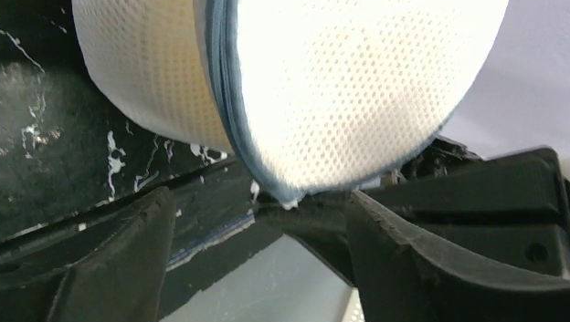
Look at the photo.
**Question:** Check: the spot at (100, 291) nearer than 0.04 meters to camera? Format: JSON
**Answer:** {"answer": false}

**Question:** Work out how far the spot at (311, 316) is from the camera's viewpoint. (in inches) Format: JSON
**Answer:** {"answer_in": 25.5}

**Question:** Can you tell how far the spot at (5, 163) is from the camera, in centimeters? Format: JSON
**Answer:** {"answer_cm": 17.6}

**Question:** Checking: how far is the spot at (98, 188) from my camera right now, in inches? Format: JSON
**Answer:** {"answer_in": 8.8}

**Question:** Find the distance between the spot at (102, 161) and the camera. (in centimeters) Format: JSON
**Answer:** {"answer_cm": 21.9}

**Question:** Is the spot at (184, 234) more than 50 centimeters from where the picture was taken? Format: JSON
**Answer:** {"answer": false}

